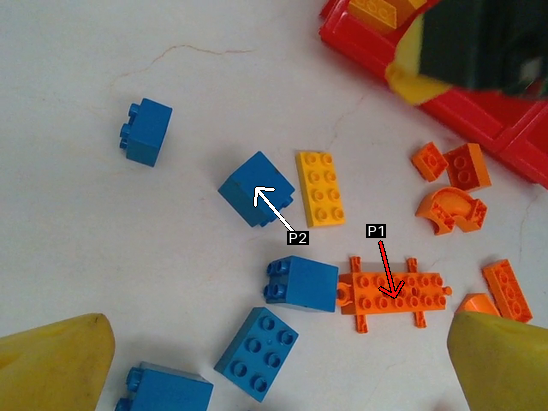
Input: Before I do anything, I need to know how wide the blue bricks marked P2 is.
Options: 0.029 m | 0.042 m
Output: 0.042 m
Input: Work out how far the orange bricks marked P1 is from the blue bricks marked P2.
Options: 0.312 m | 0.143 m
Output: 0.143 m
